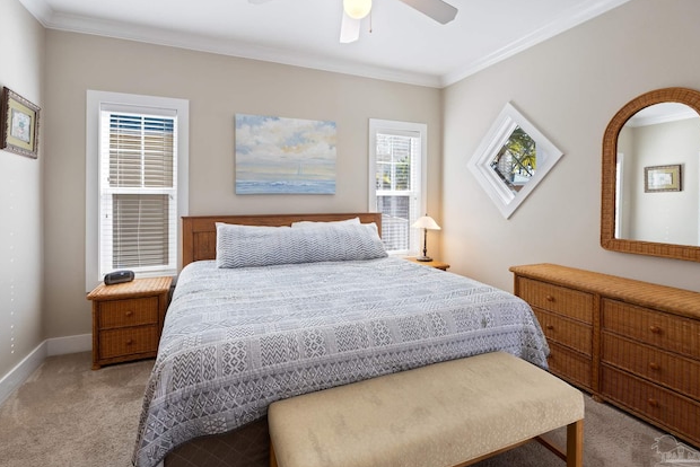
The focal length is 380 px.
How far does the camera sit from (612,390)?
7.30 feet

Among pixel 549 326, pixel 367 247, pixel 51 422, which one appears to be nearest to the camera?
pixel 51 422

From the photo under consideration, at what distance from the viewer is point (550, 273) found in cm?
266

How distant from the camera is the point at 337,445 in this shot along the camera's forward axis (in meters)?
1.16

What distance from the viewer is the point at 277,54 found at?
355 centimetres

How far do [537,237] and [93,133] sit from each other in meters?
3.77

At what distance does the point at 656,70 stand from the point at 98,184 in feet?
13.4

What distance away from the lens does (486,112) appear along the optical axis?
12.2 ft

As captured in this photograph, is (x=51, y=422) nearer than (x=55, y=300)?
Yes

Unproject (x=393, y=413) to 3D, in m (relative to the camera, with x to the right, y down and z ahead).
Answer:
(0.15, 0.63, 1.31)

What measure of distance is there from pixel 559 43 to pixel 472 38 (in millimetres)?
685

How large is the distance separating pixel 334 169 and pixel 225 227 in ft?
4.35

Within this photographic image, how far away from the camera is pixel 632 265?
8.21 feet

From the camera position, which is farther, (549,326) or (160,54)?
(160,54)

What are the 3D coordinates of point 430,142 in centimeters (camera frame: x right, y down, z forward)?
(93, -105, 435)

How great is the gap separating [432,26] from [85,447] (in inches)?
141

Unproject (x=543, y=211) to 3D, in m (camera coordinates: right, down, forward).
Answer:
(1.63, -0.19, 3.15)

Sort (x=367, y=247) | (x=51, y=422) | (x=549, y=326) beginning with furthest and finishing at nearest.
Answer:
1. (x=367, y=247)
2. (x=549, y=326)
3. (x=51, y=422)

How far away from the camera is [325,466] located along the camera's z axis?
108cm

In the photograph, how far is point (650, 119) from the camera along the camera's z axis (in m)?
2.38

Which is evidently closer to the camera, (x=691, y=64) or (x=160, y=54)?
(x=691, y=64)

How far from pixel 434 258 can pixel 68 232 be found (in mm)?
3575

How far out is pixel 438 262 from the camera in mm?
4238
